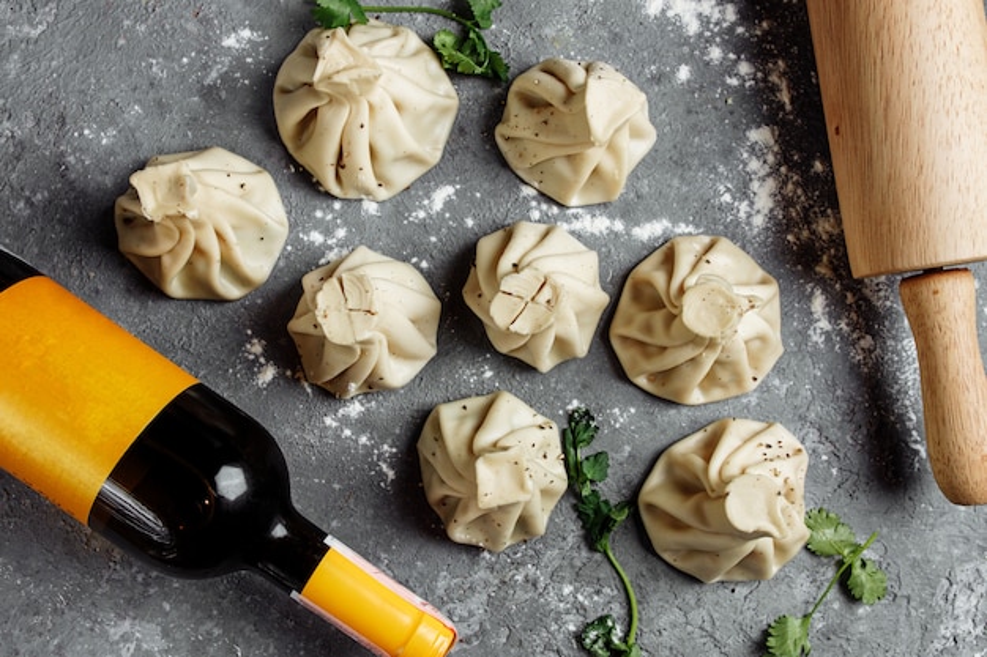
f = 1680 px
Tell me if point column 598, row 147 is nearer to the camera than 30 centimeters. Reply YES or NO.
NO
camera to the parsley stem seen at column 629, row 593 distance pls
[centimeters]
Approximately 72.3 centimeters.
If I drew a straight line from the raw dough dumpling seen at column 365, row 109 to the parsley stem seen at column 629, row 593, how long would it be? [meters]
Roughly 0.235 meters in a straight line.
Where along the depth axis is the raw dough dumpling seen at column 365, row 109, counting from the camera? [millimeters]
It's about 698 millimeters away.
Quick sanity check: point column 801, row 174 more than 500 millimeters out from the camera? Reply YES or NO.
YES
